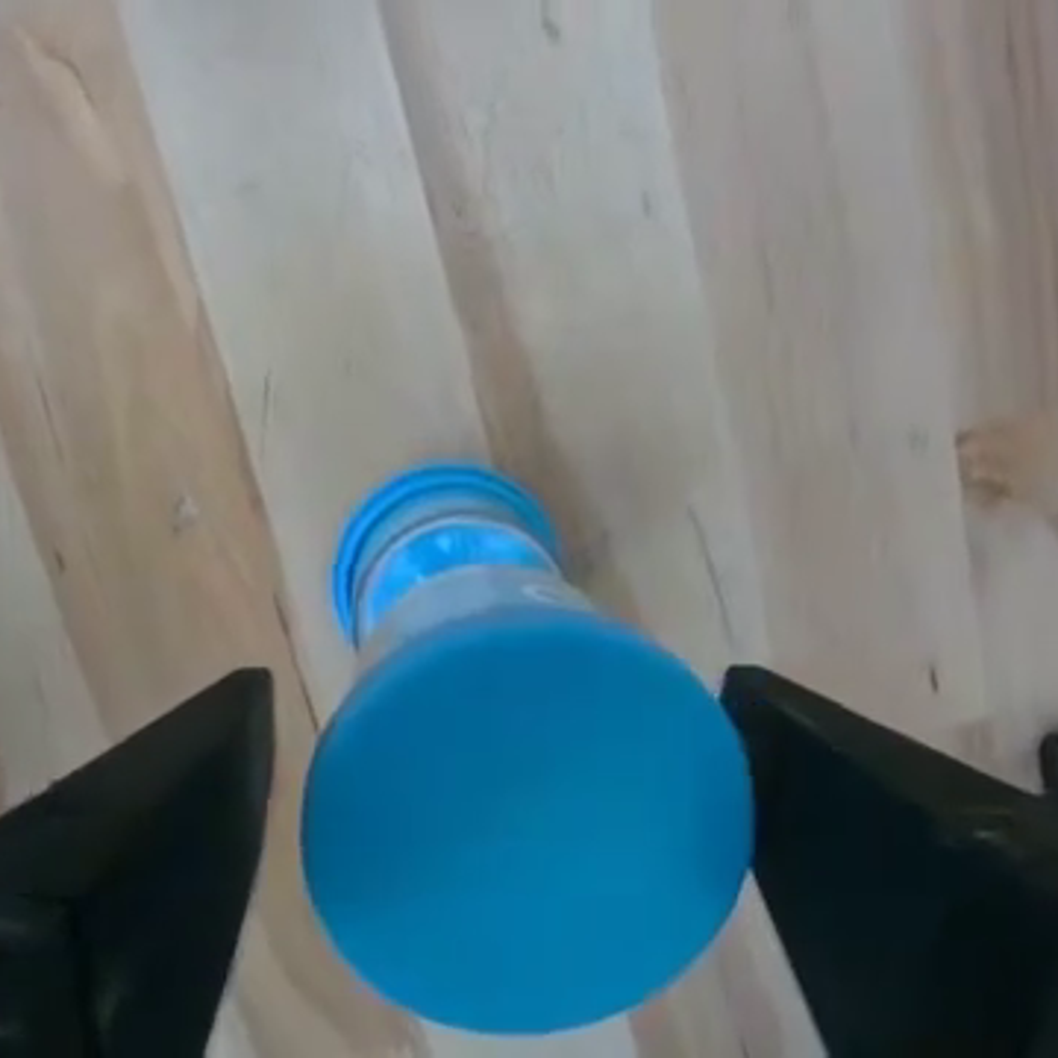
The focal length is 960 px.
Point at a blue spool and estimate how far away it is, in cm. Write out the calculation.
Pixel: (530, 812)
Endpoints: (323, 920), (637, 632)
Size in pixels = √((637 - 323)² + (920 - 632)²) = 426 px
True size ≈ 4.0 cm
Depth = focal length × true size / size in pixels = 960 × 4.0 / 426 = 9.0 cm
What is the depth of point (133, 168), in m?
0.165
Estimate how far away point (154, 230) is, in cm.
16.7
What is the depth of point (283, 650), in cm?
18.4
